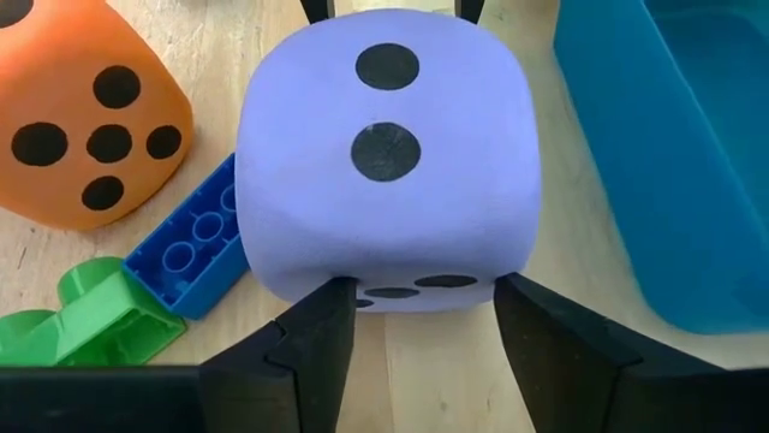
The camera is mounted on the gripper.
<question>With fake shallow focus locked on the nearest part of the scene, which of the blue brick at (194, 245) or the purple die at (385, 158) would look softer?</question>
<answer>the blue brick</answer>
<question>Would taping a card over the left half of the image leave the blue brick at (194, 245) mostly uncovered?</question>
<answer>no</answer>
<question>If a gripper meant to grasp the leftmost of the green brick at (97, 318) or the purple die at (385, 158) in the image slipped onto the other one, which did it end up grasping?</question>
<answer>the purple die</answer>
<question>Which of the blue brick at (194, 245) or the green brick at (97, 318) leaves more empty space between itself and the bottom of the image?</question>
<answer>the blue brick</answer>
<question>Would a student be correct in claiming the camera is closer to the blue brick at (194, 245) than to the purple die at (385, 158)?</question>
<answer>no</answer>
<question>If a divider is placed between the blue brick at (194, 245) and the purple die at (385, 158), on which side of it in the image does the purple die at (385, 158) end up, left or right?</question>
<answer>right</answer>
